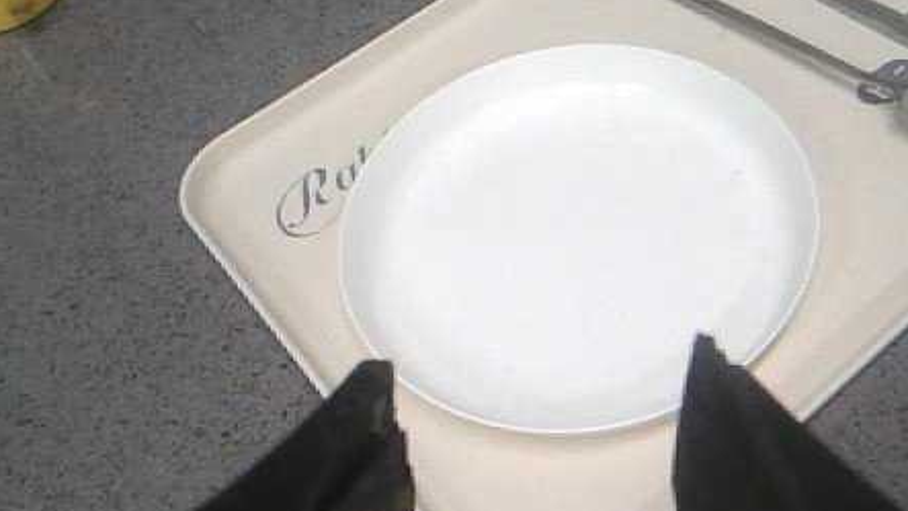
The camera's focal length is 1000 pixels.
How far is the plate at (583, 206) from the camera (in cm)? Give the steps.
Physical span: about 18.2 cm
Opposite edges: (341, 240), (816, 240)
Apparent span = 816 - 341 = 475 px
Distance = focal length * physical span / apparent span = 1000 * 18.2 / 475 = 38.3 cm
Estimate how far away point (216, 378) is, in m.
0.38
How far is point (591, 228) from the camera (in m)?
0.40
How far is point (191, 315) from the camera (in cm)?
40.5
